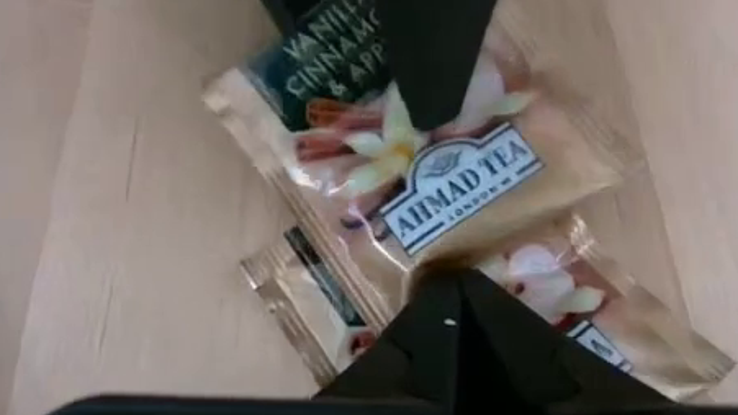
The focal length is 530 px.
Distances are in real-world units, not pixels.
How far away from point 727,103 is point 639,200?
0.037 meters

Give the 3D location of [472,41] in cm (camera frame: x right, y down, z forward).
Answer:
(2.0, -3.2, 10.0)

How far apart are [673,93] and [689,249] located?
0.041 metres

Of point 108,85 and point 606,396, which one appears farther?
point 108,85

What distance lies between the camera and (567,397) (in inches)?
2.32

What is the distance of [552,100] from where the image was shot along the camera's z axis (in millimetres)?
119

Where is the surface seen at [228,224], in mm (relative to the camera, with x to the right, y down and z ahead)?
(-32, 4, 122)

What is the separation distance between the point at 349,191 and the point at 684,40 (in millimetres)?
97

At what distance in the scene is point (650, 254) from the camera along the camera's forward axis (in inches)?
4.39

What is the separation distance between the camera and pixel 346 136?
120mm

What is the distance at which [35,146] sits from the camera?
0.439ft

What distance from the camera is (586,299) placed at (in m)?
0.108

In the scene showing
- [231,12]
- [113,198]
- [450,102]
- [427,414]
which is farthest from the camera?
[231,12]

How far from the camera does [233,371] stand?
0.357 feet

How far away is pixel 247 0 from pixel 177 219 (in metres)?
0.066

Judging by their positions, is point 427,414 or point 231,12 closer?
point 427,414

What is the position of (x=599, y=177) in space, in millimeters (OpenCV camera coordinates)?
(50, -7, 112)

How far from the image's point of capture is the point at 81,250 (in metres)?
0.122

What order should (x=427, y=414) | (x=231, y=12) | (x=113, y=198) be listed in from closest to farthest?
(x=427, y=414), (x=113, y=198), (x=231, y=12)

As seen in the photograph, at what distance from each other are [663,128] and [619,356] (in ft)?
0.187

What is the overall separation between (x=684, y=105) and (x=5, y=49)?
17.8 cm

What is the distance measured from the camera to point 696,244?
0.112 metres

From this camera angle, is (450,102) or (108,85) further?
(108,85)
